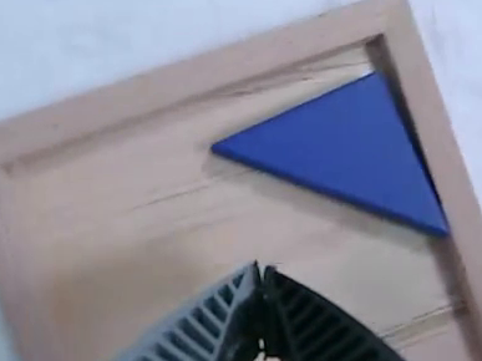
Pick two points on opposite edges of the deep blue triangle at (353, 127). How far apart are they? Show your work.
Real size ≈ 3.5 cm
Endpoints: (327, 195), (375, 71)
Size in the image = √((375 - 327)² + (195 - 71)²) = 133 px
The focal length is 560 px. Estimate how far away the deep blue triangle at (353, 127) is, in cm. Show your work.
Depth = focal length × real size / size in the image = 560 × 3.5 / 133 = 14.7 cm
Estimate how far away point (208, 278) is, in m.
0.145
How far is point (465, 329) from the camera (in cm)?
15.0
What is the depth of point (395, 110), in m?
0.146
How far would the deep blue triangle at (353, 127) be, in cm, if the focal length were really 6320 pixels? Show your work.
Depth = focal length × real size / size in the image = 6320 × 3.5 / 133 = 166.3 cm
